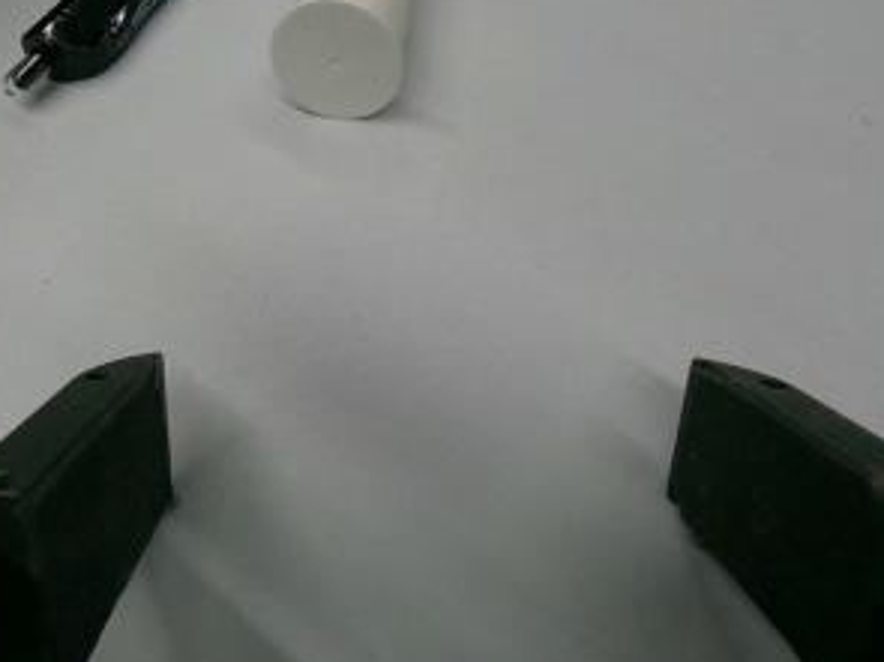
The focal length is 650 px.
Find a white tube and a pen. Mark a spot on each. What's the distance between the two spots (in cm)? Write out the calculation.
White tube: at (340, 34), depth: about 12.3 cm
Pen: at (76, 40), depth: about 14.2 cm
Gap across the image: about 5.9 cm
Depth gap = 14.2 - 12.3 = 1.9 cm
Distance = sqrt(gap across the image^2 + depth gap^2) = sqrt(5.9^2 + 1.9^2) = 6.2 cm
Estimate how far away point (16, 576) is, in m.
0.058
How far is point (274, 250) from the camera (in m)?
0.122
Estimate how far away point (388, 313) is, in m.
0.107
